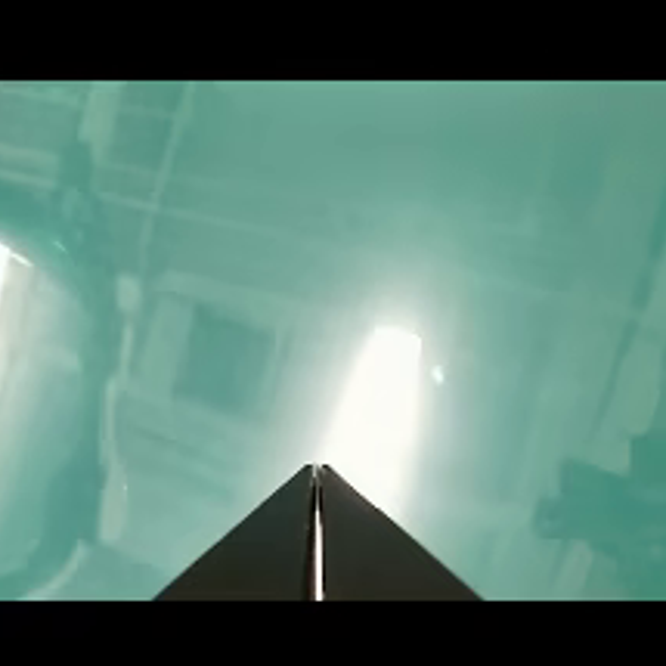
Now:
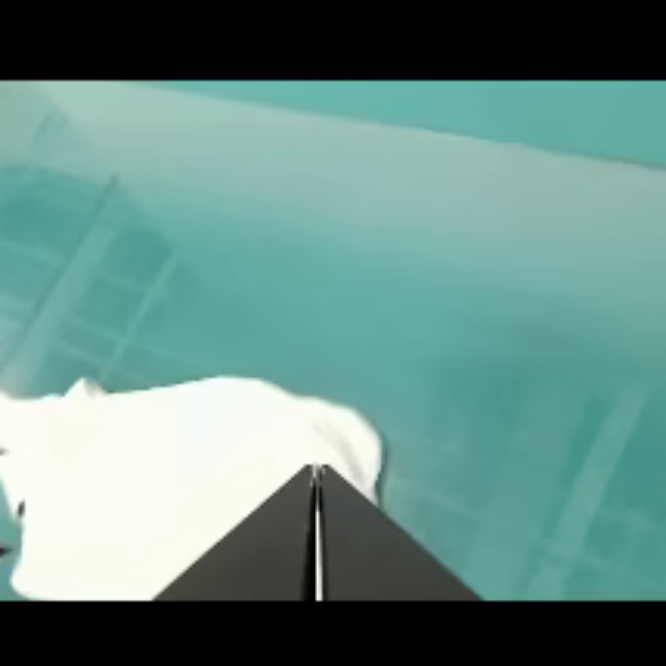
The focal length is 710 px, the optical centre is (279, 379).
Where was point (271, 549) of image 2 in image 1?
on the gripper
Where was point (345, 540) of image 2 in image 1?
on the gripper
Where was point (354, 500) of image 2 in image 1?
on the gripper
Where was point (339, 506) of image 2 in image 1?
on the gripper
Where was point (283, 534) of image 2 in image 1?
on the gripper
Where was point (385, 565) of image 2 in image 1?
on the gripper
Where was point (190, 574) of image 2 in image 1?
on the gripper
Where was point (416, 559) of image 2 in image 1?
on the gripper
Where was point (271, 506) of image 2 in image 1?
on the gripper
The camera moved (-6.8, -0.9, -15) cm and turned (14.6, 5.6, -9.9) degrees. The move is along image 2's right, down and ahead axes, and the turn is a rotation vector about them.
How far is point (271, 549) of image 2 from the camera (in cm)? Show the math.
Same point in image 1: it moves with the camera, so can't triangulate
Depth ≈ 12.1 cm
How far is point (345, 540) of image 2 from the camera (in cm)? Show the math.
Same point in image 1: it moves with the camera, so can't triangulate
Depth ≈ 12.5 cm
